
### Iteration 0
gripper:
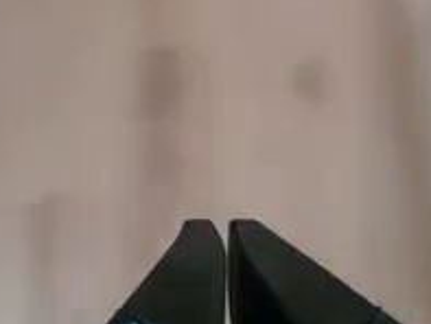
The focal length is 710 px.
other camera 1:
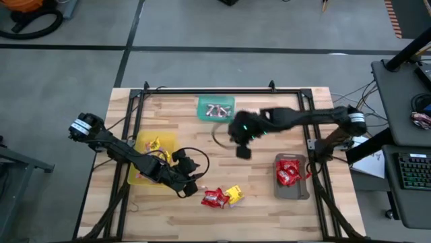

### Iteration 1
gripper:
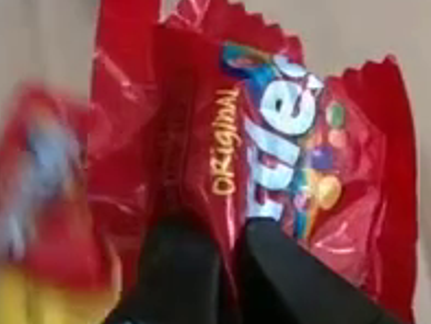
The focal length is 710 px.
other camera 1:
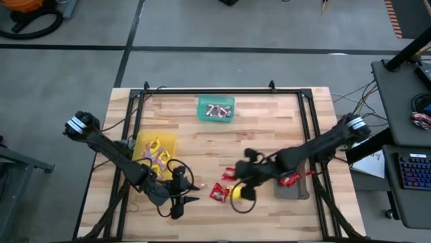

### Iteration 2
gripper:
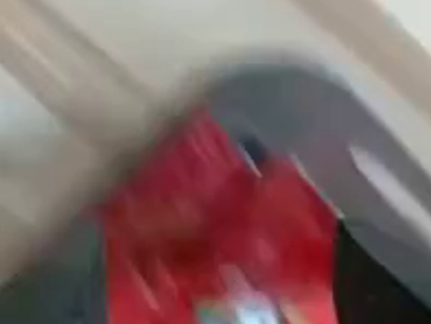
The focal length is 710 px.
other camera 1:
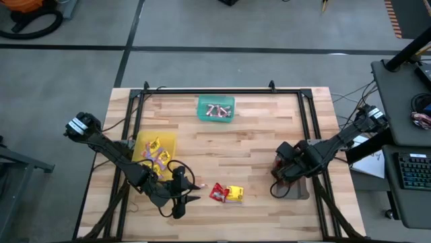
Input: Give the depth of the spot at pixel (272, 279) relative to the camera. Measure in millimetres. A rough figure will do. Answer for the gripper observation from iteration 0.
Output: 87mm.
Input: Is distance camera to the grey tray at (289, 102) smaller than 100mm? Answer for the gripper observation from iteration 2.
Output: No.
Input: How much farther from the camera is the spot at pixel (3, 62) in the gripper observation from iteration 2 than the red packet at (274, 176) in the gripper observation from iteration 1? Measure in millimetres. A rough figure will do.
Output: 112mm.
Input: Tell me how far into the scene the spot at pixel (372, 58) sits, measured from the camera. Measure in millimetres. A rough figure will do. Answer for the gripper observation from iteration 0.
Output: 324mm.
